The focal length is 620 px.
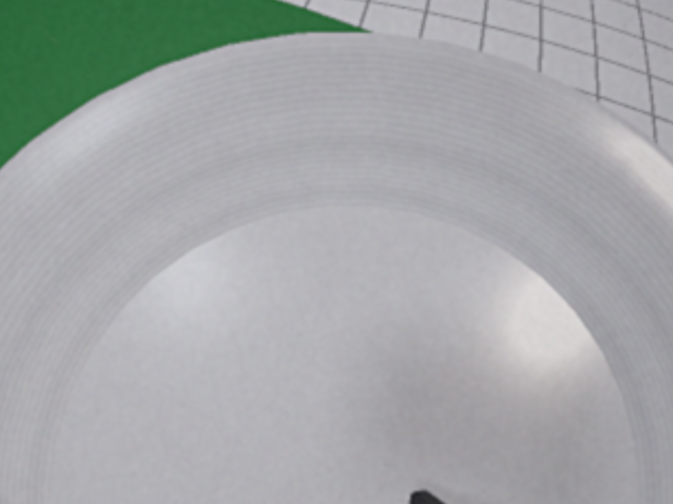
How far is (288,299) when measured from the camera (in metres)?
0.13

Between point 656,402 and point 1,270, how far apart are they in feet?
0.47

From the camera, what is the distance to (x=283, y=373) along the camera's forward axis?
0.12 meters

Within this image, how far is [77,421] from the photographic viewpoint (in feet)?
0.37

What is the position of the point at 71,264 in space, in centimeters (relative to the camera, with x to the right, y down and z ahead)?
(-5.7, 0.2, 12.5)

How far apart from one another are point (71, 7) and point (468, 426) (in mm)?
178

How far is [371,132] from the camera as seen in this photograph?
0.465ft

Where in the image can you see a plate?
[261,437]

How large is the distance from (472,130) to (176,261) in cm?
7.4

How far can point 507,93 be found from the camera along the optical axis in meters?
0.14

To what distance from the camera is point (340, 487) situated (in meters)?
0.11

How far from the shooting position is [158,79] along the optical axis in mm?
142

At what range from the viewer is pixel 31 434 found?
0.11 m

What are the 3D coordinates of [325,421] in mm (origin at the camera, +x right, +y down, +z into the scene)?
(-2, 32, 115)
